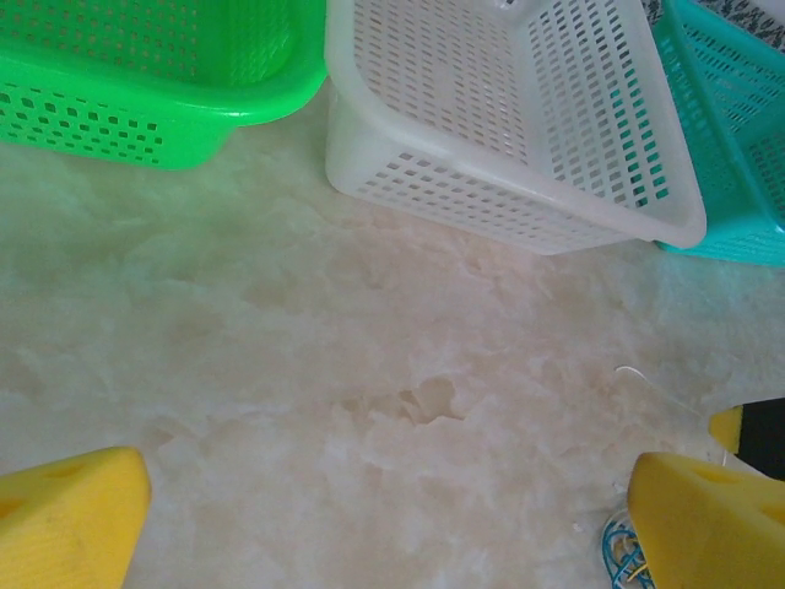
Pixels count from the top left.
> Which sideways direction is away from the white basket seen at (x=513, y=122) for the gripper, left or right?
left
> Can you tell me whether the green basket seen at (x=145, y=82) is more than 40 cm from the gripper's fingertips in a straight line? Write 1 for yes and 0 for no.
0
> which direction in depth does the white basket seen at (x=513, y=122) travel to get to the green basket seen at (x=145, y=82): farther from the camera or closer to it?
closer
